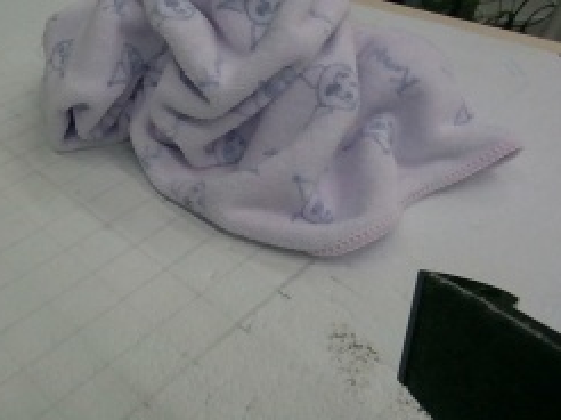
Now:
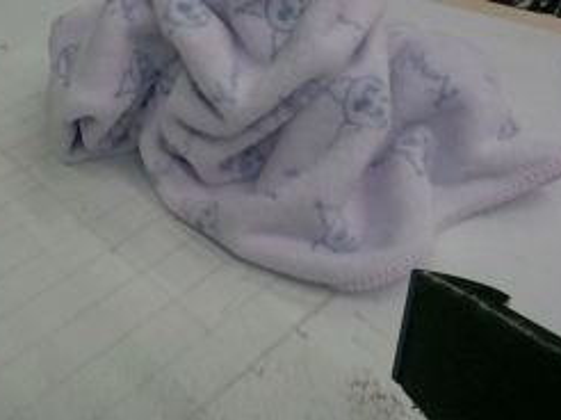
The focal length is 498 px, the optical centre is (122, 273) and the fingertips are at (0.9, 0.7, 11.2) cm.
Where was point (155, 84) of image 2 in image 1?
[144, 78]
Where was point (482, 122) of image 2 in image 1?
[439, 108]
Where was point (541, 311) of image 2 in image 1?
[500, 276]
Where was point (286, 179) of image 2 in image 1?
[266, 157]
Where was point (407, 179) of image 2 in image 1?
[375, 157]
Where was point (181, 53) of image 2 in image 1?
[169, 44]
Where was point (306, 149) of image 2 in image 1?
[284, 131]
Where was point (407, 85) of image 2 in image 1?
[372, 75]
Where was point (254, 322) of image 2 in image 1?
[240, 286]
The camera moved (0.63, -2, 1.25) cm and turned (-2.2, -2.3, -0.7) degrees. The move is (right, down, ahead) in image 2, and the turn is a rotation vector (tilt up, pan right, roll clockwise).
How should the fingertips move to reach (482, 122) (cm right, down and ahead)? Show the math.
Match in image 1: (439, 108)
Lens distortion: small
Without the rotation = (439, 108) rotated by (2.2, 2.3, 0.7) degrees = (475, 86)
Disparity in y = 86 - 122 = -36 px
Pixels from centre = 86 - 273 = -187 px
Depth = (focal length × move down - pixels from centre × move ahead) / disparity = (498 × (-2) - (-187) × 1.25) / (-36) = (-996 - (-233.75)) / (-36) = -762.25 / (-36) = 21.2 cm
Right of the camera ≈ 15.5 cm
Down from the camera ≈ -6.5 cm
Offset = (right, down, depth) - fingertips = (15.5, -6.5, 21.2) - (0.9, 0.7, 11.2) = (14.6, -7.2, 10.0) cm
Would closing now pinch that exact spot? no
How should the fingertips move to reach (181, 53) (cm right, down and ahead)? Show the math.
Match in image 1: (169, 44)
Lens distortion: small
Without the rotation = (169, 44) rotated by (2.2, 2.3, 0.7) degrees = (193, 20)
Disparity in y = 20 - 53 = -33 px
Pixels from centre = 20 - 273 = -253 px
Depth = (focal length × move down - pixels from centre × move ahead) / disparity = (498 × (-2) - (-253) × 1.25) / (-33) = (-996 - (-316.25)) / (-33) = -679.75 / (-33) = 20.6 cm
Right of the camera = (x - centre x) × depth / focal length = (181 - 122) × 20.6 / 498 = 2.4 cm
Down from the camera = (y - centre y) × depth / focal length = (53 - 273) × 20.6 / 498 = -9.1 cm
Offset = (right, down, depth) - fingertips = (2.4, -9.1, 20.6) - (0.9, 0.7, 11.2) = (1.5, -9.8, 9.4) cm
Would closing now pinch that exact spot? no
